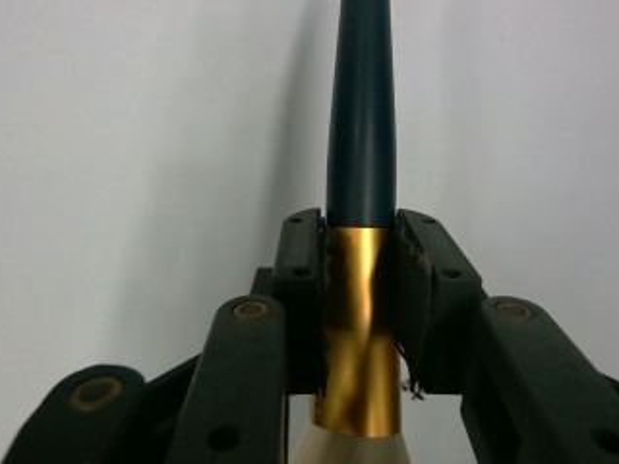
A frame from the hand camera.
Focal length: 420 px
Can you tell how far the makeup brush at 360,153 is from the camera?
(A) 29in
(B) 3in
(C) 14in
(D) 7in

(B) 3in

Determine whether the spot at pixel 53,188 is positioned at a distance of less than 4in from the camera.
(A) Yes
(B) No

(B) No

distance from camera to the spot at pixel 447,430?
(A) 2in
(B) 4in
(C) 3in
(D) 7in

(D) 7in

Is the camera more than 5.1in away from the spot at pixel 449,350?
(A) No
(B) Yes

(A) No

